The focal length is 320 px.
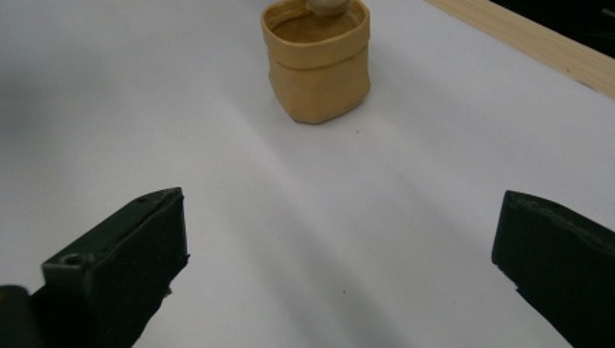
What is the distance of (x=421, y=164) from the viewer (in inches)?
9.51

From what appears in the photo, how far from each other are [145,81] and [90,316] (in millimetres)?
300

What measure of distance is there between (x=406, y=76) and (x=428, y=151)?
87 millimetres

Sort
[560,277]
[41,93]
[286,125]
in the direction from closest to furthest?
1. [560,277]
2. [286,125]
3. [41,93]

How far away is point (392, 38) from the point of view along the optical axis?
1.065ft

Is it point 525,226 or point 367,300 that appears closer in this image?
point 525,226

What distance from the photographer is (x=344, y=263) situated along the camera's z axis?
0.20 m

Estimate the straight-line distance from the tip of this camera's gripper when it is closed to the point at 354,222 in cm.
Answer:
11.2

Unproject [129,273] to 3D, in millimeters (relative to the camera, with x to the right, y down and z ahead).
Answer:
(-35, 20, 62)

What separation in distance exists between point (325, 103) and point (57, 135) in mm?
233

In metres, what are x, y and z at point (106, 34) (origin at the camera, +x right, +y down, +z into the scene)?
(-0.226, -0.157, 0.352)

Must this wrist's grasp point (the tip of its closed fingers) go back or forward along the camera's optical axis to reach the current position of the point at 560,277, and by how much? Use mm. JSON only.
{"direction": "back", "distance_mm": 46}

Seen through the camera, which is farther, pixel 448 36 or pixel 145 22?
pixel 145 22

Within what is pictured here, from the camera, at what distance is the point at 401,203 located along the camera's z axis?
0.735 ft

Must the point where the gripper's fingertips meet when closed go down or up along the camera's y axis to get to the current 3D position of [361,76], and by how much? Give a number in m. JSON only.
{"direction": "up", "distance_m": 0.083}

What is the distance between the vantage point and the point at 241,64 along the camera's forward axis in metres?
0.31

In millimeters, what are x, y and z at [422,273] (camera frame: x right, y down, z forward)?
(73, 63, 198)

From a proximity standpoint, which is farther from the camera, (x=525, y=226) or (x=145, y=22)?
(x=145, y=22)

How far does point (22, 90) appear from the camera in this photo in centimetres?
30.5

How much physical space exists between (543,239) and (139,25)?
0.42 meters

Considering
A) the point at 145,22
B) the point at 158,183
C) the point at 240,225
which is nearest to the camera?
the point at 240,225

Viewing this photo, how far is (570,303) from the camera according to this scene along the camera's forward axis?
0.07m

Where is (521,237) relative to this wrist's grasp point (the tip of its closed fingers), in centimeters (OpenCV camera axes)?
(4.3, 0.9, -3.7)

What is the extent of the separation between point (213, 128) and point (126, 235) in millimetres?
217

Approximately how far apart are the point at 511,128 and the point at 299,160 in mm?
176

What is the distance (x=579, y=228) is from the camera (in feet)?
0.21

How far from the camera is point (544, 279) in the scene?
7.0 centimetres
